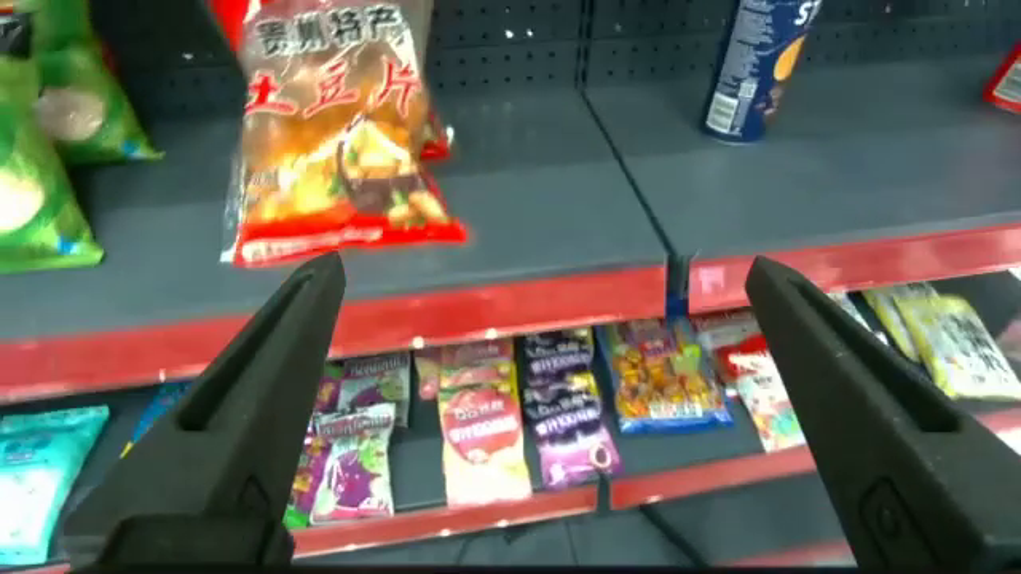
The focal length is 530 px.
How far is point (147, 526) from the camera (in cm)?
6.4
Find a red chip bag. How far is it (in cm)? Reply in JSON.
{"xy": [334, 136], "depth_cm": 38.2}
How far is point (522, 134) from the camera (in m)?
0.52
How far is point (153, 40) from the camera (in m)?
0.49
